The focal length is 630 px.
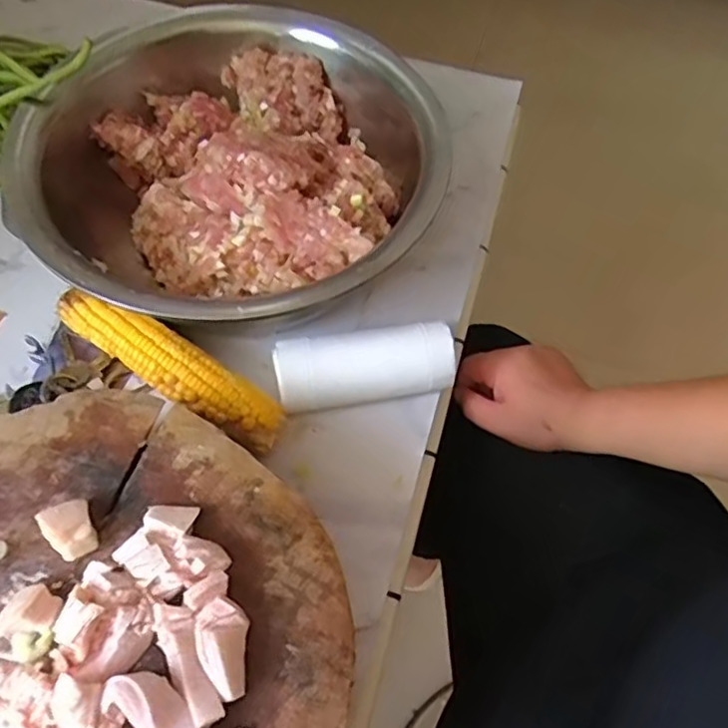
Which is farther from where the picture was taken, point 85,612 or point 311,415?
point 311,415

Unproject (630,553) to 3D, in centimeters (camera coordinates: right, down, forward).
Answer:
(16.5, 11.7, 39.1)

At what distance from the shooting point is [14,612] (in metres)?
0.286

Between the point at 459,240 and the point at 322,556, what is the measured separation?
1.048ft

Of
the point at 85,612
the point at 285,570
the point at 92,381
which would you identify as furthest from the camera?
the point at 92,381

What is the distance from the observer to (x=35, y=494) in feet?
1.082

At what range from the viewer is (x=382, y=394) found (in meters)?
0.453

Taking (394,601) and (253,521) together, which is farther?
(394,601)

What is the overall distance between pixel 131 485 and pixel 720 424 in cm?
34.9

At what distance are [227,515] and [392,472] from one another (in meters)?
0.144

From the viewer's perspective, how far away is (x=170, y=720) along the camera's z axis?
0.894 feet

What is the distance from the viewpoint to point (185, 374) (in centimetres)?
42.3

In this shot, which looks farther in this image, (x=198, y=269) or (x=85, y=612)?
(x=198, y=269)

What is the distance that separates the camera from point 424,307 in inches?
19.98

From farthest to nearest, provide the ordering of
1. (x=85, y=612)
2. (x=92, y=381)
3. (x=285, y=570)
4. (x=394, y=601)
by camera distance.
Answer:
(x=92, y=381) > (x=394, y=601) > (x=285, y=570) > (x=85, y=612)

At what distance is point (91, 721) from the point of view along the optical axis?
26.8cm

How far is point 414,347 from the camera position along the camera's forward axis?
44.8cm

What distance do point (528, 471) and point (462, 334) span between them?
0.117 metres

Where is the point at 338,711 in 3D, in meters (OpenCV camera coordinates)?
(-0.011, 0.157, 0.286)

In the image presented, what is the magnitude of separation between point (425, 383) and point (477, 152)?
273mm

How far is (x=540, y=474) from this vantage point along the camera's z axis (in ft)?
1.570

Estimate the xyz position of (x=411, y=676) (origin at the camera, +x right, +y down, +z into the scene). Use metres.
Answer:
(0.065, 0.428, 0.868)

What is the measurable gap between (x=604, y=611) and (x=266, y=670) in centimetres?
20.3
